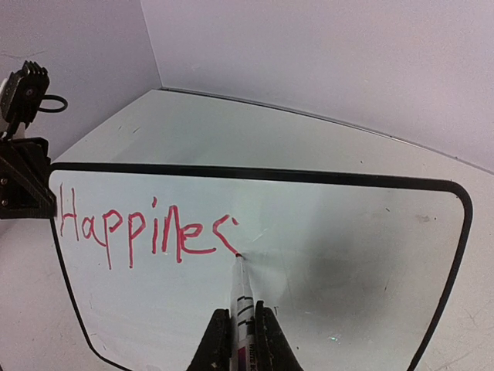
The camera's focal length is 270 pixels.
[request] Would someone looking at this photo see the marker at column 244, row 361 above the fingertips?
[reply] No.
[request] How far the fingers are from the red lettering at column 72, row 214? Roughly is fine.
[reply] Around 16 cm, I'd say.
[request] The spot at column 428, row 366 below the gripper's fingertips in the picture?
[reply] Yes.
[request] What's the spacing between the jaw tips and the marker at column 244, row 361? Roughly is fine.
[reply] Distance is 3 cm.
